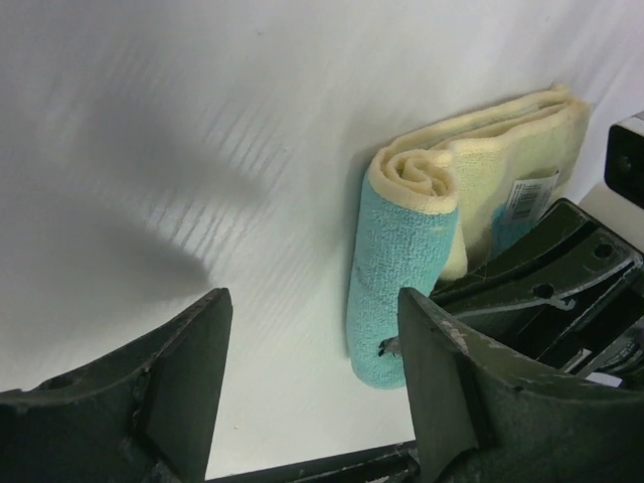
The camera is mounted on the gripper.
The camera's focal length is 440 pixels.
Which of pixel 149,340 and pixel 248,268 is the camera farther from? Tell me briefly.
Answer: As for pixel 149,340 and pixel 248,268, the farther away is pixel 248,268.
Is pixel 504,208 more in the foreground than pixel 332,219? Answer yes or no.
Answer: No
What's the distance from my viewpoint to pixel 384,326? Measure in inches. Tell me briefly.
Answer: From the viewpoint of this photo, pixel 384,326 is 8.1in away.
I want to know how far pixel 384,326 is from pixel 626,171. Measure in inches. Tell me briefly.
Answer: The Euclidean distance from pixel 384,326 to pixel 626,171 measures 5.8in.
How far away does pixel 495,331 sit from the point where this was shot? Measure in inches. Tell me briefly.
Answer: The distance from the camera to pixel 495,331 is 8.9in.
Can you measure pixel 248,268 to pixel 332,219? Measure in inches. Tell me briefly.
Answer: The distance separating pixel 248,268 and pixel 332,219 is roughly 1.6in.
